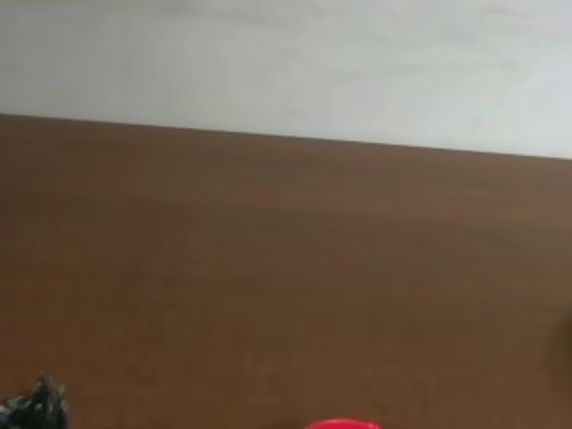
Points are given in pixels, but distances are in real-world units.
Based on this photo, what's the distance between point x=198, y=120 and point x=220, y=305?
Answer:
In the real scene, point x=198, y=120 and point x=220, y=305 are separated by 0.295 meters, point to point.
How far is point x=362, y=13 away from point x=404, y=99?
Answer:
The real-world distance between point x=362, y=13 and point x=404, y=99 is approximately 0.095 meters.
From point x=439, y=275, how far is point x=220, y=255?
Answer:
Going straight from point x=439, y=275 to point x=220, y=255 covers 0.157 meters.
Work out how far point x=220, y=255 is from the camera's viewpoint.
Answer:
The distance between the lens and point x=220, y=255 is 0.436 meters.
quick check: point x=198, y=120 or point x=439, y=275 closer to cam?
Answer:
Comparing how far point x=198, y=120 and point x=439, y=275 are from the camera, the nearer is point x=439, y=275.
Find the distance between point x=404, y=99 and the camera.
Answer:
Measured from the camera, point x=404, y=99 is 0.598 meters away.
Where along the depth axis is point x=358, y=103, counting from the camera?
Answer:
Point x=358, y=103 is at a depth of 0.605 meters.
